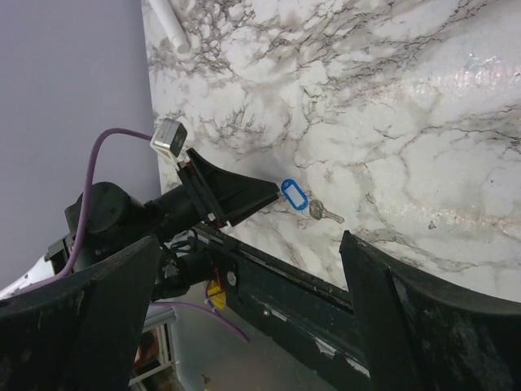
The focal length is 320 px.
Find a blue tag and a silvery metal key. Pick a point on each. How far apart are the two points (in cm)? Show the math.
Blue tag: at (291, 191), depth ~ 43.9 cm
Silvery metal key: at (319, 212), depth ~ 40.9 cm
Gap across the image ~ 4.2 cm
Depth gap = 43.9 - 40.9 = 3.0 cm
Distance = sqrt(gap across the image**2 + depth gap**2) = sqrt(4.2**2 + 3.0**2) = 5.2 cm
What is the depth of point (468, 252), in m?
0.277
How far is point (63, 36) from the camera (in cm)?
68.0
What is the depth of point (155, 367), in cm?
253.6
